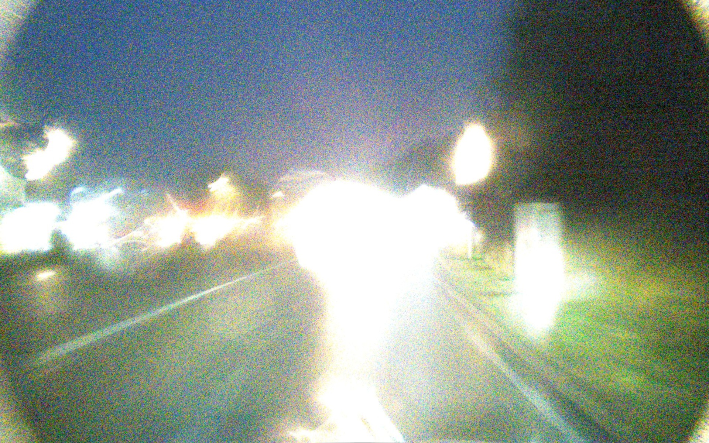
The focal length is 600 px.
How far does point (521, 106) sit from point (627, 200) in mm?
7086

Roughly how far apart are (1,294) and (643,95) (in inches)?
541

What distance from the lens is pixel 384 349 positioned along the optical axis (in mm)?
7098

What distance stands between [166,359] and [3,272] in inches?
446

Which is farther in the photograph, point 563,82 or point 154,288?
point 563,82

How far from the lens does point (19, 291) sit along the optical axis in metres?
11.5

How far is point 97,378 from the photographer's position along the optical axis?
5.62 meters

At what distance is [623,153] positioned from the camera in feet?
44.7

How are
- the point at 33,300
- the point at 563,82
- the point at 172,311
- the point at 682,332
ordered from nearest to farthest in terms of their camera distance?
the point at 682,332 < the point at 172,311 < the point at 33,300 < the point at 563,82

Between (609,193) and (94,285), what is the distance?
1117 centimetres

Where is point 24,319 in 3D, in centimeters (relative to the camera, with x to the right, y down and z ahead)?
(-473, 136, 839)

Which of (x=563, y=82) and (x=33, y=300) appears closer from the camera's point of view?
(x=33, y=300)

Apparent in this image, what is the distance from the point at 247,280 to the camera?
14.4 m

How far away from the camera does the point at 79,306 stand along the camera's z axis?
32.2ft

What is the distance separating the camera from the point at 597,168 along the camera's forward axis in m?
15.5

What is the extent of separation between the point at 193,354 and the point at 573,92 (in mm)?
11816

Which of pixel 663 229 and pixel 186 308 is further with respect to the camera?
pixel 663 229

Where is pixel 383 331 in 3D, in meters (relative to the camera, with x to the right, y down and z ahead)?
(0.32, 1.49, 8.24)

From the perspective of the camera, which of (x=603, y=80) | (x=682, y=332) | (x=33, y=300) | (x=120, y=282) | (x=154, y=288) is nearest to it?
(x=682, y=332)

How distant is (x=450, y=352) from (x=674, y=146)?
9.73 meters

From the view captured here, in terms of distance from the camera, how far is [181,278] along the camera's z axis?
1440 cm

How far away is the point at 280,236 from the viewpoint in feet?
122

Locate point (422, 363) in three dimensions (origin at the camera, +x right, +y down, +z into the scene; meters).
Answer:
(0.66, 1.48, 6.37)
